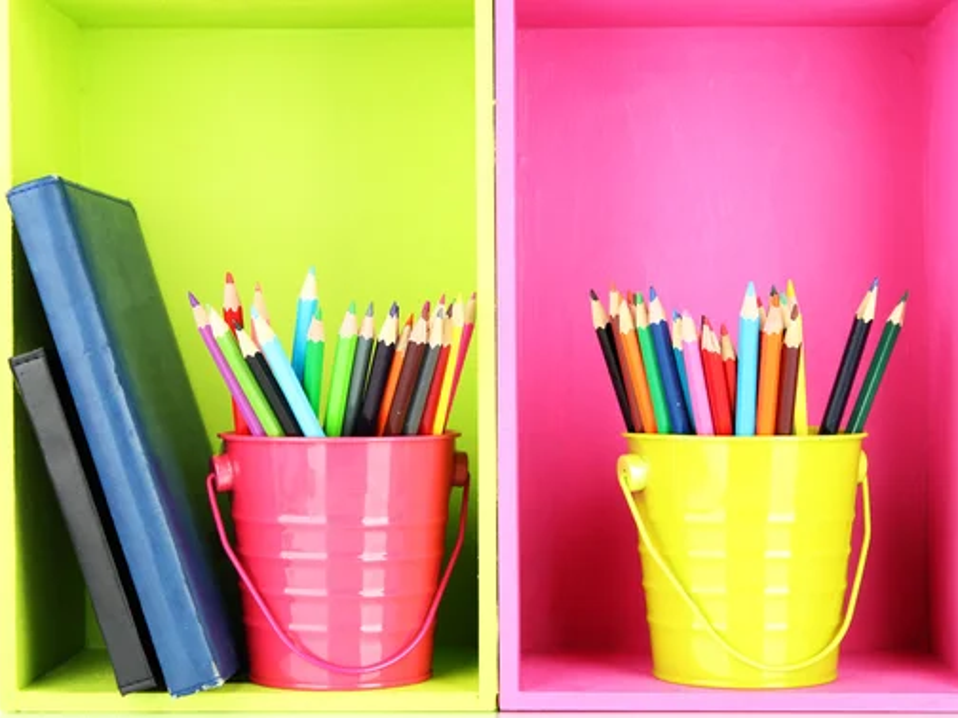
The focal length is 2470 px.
Prompt: Can you tell how far the yellow metal bucket at [747, 553] is from the camera in meters? Roughly is fine. Digits only.
Response: 1.02

Prompt: What length does the blue book at [134, 416] have in meters? Roughly is fine. Digits only.
Response: 0.22

Prompt: How long is the black book at [86, 519] in actual size in meters? Roughly is fine. Digits only.
Response: 0.15

Prompt: In the real world, how wide is the pink metal bucket at [339, 553] in meters? Roughly is fine. Digits only.
Response: 0.10

